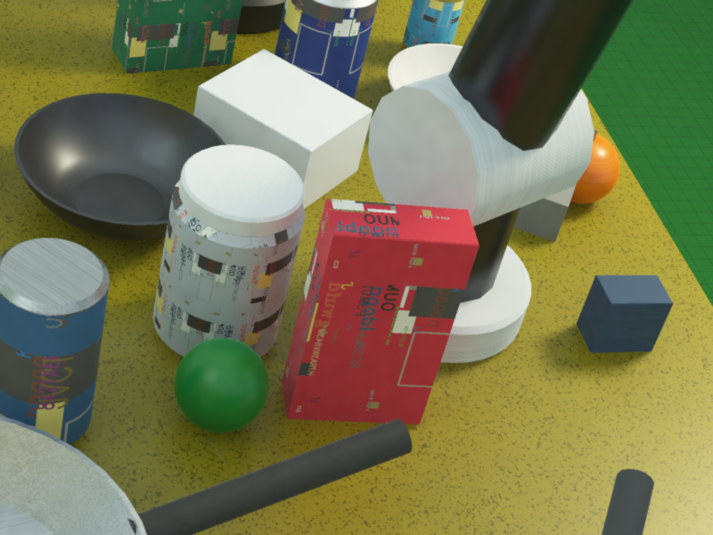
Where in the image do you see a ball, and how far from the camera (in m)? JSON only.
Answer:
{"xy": [221, 385], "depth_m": 0.927}

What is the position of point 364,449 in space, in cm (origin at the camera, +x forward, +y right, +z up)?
(88.6, 0.5, -10.7)

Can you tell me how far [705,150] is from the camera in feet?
9.796

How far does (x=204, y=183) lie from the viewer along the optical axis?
949 mm

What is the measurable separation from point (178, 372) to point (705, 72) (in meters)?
2.482

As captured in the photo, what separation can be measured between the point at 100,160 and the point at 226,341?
10.26 inches

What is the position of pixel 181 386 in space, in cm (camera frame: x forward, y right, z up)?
(93.9, -10.9, -7.4)

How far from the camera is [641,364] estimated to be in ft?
3.626

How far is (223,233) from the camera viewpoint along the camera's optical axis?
0.940m

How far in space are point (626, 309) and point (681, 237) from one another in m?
1.708

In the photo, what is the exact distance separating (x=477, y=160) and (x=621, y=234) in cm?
31.2

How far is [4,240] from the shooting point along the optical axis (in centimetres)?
106.5

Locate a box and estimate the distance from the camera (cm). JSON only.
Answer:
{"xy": [287, 119], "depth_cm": 114.2}

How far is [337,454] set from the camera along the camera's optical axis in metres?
0.881

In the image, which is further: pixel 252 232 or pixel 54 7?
pixel 54 7

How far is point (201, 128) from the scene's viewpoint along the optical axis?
114.2 cm

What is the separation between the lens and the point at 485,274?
1052 millimetres

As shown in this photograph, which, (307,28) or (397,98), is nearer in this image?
(397,98)

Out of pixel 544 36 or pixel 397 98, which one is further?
pixel 397 98
